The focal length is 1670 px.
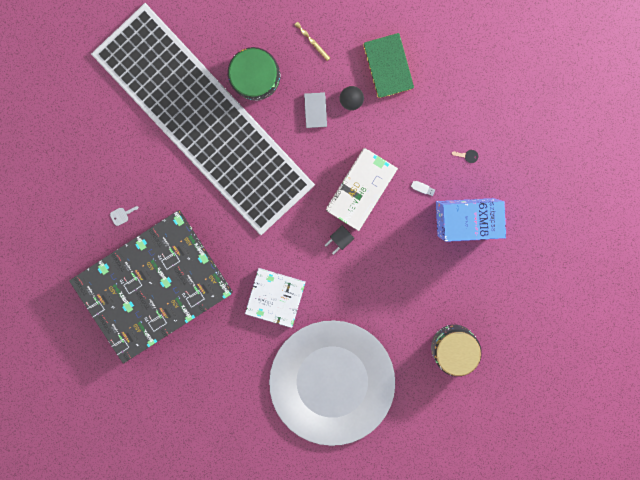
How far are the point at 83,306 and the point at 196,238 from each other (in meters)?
0.239

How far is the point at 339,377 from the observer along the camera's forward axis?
116.67 inches

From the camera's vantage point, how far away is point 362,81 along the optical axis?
2939 millimetres

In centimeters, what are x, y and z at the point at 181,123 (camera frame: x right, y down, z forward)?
(-24.2, -20.4, 292.6)

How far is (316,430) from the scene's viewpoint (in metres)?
2.960

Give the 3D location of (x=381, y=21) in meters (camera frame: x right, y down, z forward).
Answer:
(0.108, -0.383, 2.933)

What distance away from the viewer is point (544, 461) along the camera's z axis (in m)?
2.976

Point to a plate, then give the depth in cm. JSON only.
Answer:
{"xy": [332, 383], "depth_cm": 296.4}

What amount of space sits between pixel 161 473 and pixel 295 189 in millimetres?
559

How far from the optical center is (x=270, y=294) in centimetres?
292.9

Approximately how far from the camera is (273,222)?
293.9 cm

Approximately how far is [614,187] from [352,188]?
469 mm

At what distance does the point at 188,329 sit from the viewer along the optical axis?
296.3cm

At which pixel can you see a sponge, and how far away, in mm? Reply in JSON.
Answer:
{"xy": [388, 65], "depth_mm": 2906}

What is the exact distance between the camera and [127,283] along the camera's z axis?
9.507 ft

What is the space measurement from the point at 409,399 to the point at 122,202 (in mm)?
615
